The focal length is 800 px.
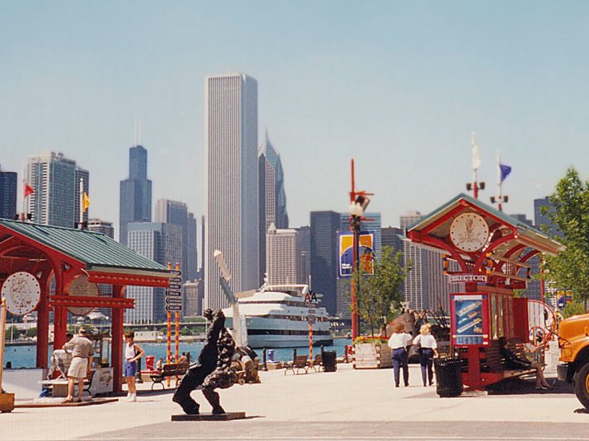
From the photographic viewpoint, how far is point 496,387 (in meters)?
21.5

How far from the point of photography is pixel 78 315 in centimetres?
2390

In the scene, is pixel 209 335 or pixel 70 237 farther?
pixel 70 237

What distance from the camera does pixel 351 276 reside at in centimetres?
4222

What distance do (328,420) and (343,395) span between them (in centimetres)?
590

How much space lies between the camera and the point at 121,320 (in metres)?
23.9

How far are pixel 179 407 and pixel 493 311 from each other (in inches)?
345

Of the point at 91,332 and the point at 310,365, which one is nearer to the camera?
the point at 91,332

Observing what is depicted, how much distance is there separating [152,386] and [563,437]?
1729 cm

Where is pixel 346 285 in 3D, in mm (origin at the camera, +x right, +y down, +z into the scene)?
(3441, 4333, 52740)

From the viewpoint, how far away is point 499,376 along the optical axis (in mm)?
20290

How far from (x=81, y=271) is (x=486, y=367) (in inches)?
424

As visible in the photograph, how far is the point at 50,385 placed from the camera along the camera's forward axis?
20.7 metres

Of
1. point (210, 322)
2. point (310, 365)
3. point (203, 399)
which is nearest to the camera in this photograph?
point (210, 322)

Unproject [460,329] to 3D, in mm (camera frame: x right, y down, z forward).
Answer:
(4250, 2802, 20322)

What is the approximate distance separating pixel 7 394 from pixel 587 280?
91.4ft

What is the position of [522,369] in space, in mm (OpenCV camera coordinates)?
(6386, 4163, 22083)

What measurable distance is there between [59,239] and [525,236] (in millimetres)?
12763

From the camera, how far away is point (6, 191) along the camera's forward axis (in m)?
77.8

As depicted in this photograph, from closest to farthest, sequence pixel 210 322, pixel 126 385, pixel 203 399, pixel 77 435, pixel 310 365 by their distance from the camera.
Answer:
pixel 77 435
pixel 210 322
pixel 203 399
pixel 126 385
pixel 310 365

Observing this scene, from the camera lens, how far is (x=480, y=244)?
2062cm

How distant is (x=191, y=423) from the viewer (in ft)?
49.4

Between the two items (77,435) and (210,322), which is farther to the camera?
(210,322)
